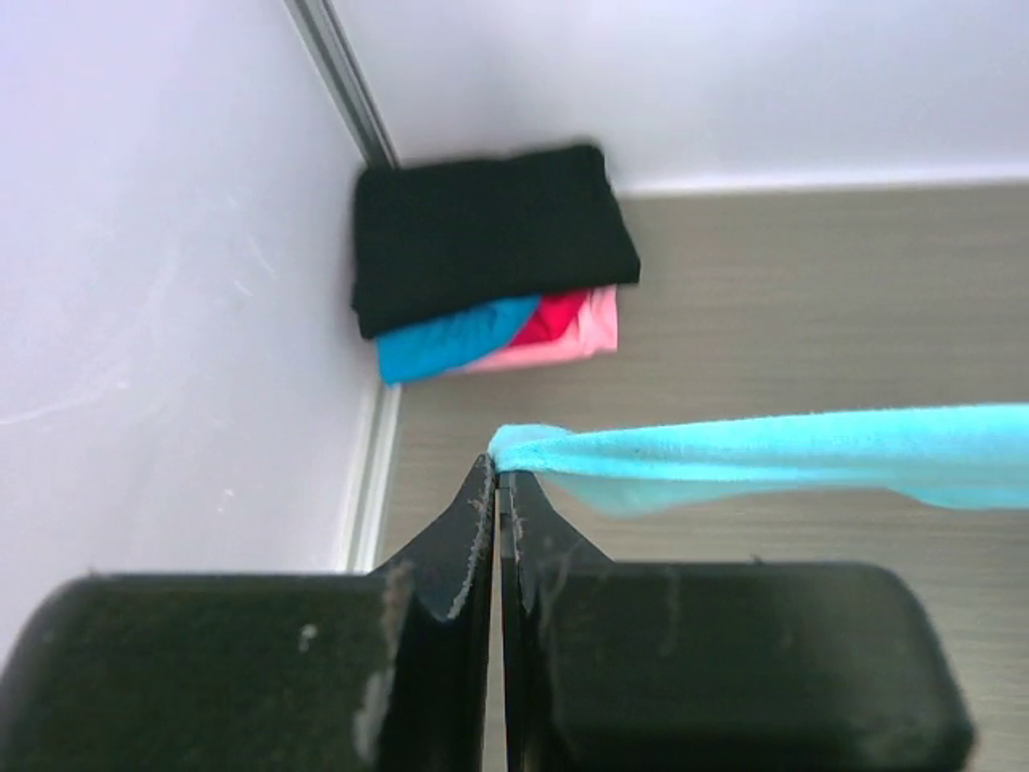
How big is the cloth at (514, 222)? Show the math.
True span ≈ 27.1 cm
Edge pixels: (355, 256), (615, 202)
Span in the image = √((615 − 355)² + (256 − 202)²) = 266 px
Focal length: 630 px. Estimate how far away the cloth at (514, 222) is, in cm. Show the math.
Depth = focal length × true span / span in the image = 630 × 27.1 / 266 = 64.2 cm
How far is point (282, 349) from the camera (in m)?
0.539
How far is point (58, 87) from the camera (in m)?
0.325
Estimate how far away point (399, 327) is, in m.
0.630
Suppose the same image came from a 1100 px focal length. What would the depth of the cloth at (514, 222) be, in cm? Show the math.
Depth = focal length × true span / span in the image = 1100 × 27.1 / 266 = 112.1 cm
